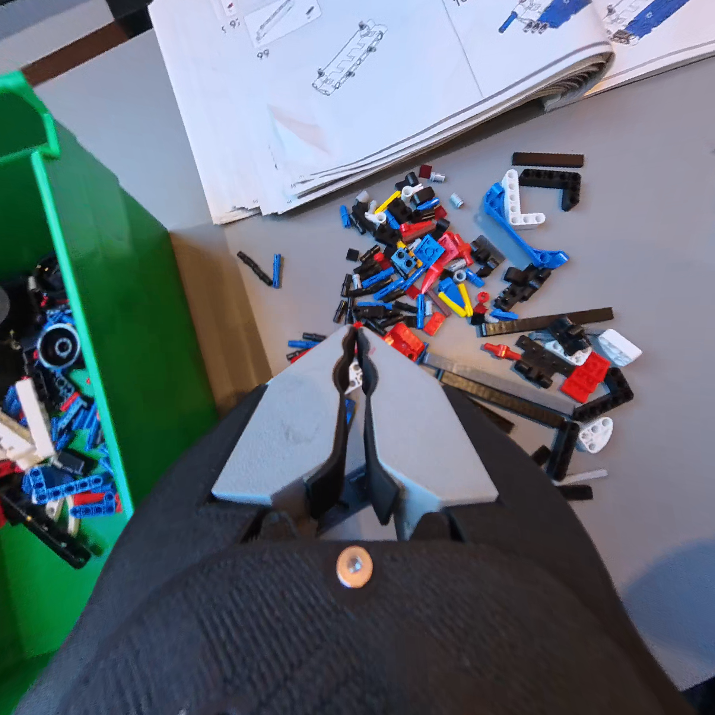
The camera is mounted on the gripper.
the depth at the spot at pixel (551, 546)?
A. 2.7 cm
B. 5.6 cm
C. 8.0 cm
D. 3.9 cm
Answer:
B
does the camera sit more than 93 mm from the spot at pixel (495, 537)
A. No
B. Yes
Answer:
A
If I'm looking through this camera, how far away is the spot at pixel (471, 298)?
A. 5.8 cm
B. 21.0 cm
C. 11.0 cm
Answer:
B
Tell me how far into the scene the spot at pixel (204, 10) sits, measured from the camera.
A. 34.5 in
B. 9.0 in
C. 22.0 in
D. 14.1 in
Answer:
B
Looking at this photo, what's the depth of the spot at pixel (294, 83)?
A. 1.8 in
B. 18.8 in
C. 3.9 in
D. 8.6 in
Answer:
D
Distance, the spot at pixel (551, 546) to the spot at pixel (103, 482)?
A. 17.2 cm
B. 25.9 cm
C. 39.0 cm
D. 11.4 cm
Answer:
B
